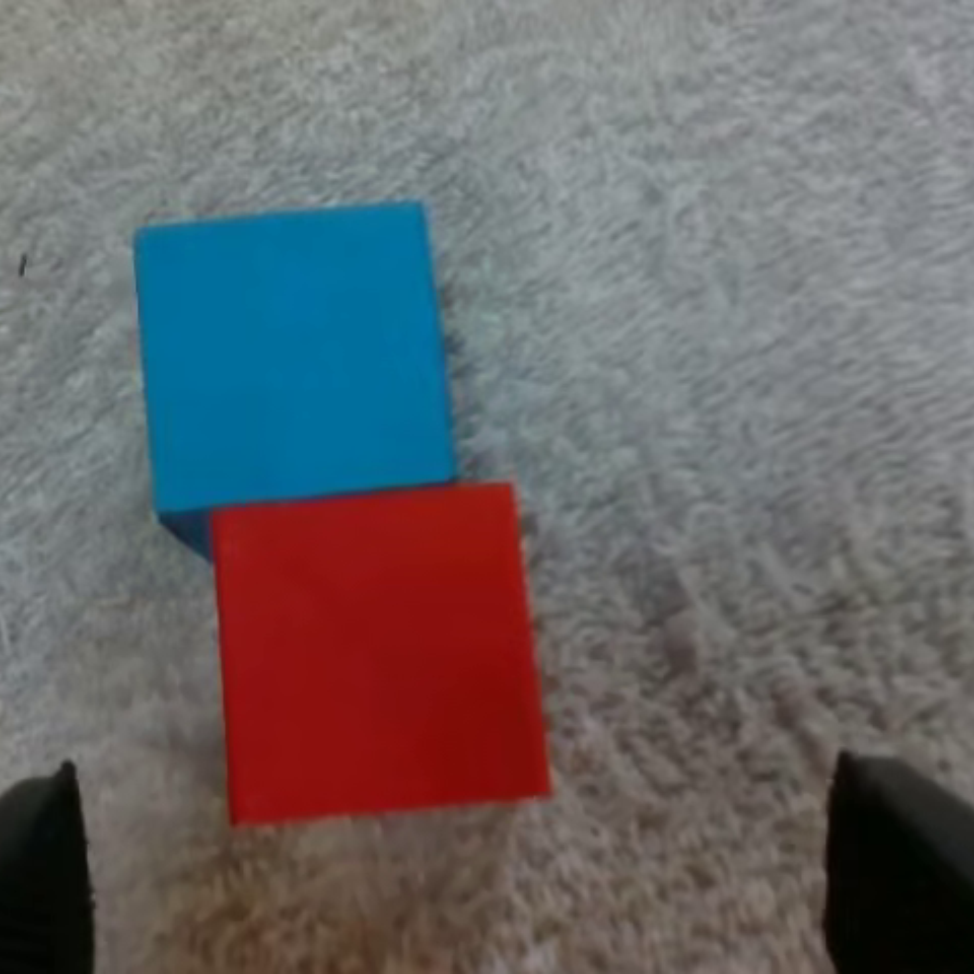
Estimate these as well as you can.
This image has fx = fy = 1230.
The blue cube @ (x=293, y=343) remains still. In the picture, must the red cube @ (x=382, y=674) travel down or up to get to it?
up
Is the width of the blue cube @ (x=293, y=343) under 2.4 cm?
no
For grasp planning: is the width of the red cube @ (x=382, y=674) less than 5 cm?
yes
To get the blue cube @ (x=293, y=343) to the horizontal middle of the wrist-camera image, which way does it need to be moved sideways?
right
